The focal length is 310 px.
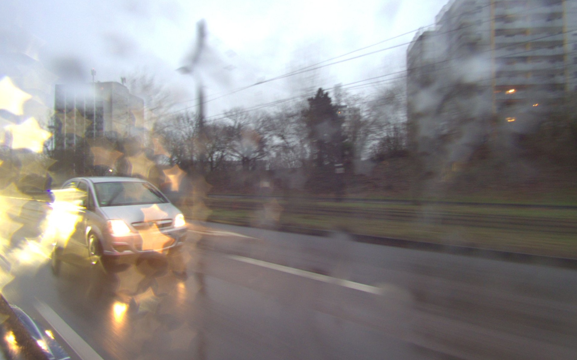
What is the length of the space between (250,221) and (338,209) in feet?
22.1

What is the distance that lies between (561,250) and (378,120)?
24.1 m

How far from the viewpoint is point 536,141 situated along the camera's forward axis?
98.6ft

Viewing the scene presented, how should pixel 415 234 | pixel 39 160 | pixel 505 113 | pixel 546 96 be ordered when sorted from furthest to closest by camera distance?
pixel 39 160
pixel 505 113
pixel 546 96
pixel 415 234

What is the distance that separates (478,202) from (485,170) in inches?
296

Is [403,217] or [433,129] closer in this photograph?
[403,217]

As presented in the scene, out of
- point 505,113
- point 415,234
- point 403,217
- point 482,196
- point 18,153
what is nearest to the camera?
point 415,234

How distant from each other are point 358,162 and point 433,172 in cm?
1063

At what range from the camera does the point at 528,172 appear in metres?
28.7

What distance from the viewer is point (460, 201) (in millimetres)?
26766

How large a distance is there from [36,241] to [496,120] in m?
37.4

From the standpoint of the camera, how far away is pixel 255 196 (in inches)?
1637

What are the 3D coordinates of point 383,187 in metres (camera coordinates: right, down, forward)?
(10.26, 0.78, 33.68)

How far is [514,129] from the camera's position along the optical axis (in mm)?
30562

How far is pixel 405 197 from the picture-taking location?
30.2 meters

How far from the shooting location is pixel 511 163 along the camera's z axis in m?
30.8

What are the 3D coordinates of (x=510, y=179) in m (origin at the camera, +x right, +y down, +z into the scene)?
(20.16, -0.05, 28.55)

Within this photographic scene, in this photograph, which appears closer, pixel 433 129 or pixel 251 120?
pixel 433 129

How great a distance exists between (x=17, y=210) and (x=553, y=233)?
26.4 meters

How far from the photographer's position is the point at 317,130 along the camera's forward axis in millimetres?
36632

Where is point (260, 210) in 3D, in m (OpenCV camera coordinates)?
(-1.38, 1.49, 15.41)

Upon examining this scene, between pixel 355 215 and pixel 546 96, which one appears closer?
pixel 355 215

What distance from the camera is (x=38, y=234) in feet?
29.6
